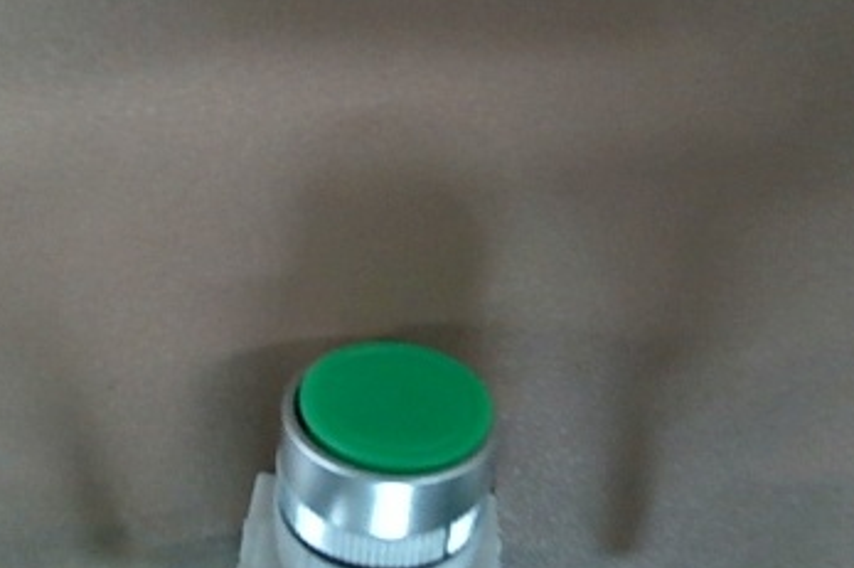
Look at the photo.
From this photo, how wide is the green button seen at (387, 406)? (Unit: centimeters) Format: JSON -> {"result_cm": 2.4}
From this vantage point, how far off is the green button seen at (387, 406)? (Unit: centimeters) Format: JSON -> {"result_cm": 12.0}
